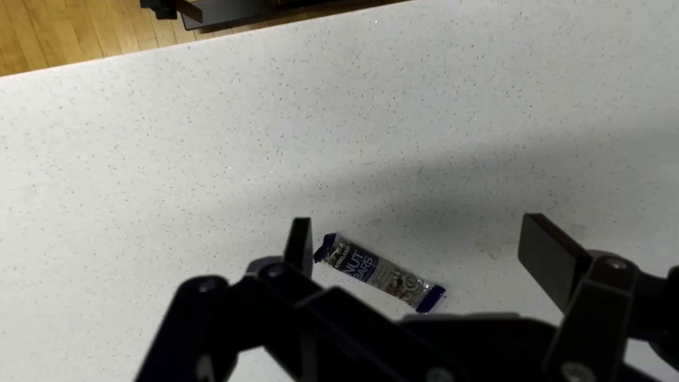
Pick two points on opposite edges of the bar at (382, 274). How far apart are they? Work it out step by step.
Real span ≈ 15.9 cm
Opposite edges: (321, 245), (437, 301)
Apparent span = √((437 - 321)² + (301 - 245)²) = 129 px
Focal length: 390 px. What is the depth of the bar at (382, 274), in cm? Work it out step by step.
Distance from the camera = focal length · real span / apparent span = 390 · 15.9 / 129 = 48.1 cm
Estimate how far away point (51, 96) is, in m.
0.404
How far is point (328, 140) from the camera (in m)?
0.429
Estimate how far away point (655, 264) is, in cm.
48.9
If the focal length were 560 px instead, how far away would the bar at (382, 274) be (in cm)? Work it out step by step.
Distance from the camera = focal length · real span / apparent span = 560 · 15.9 / 129 = 69.0 cm
